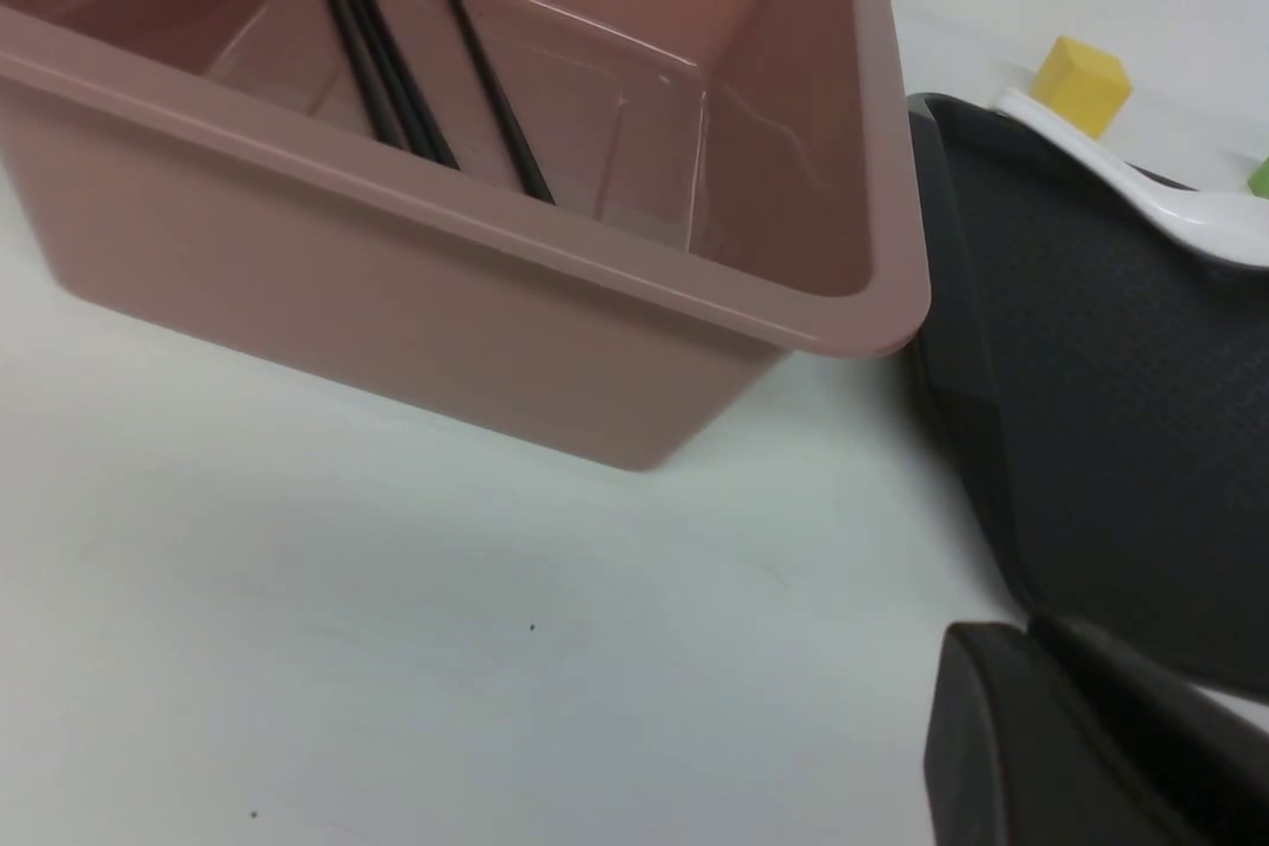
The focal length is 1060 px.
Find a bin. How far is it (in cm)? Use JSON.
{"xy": [442, 295], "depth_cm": 22.6}
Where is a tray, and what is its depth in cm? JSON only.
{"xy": [1146, 448], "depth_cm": 36.9}
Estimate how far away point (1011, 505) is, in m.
0.308
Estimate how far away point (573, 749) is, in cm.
22.7
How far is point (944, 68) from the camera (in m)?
0.554
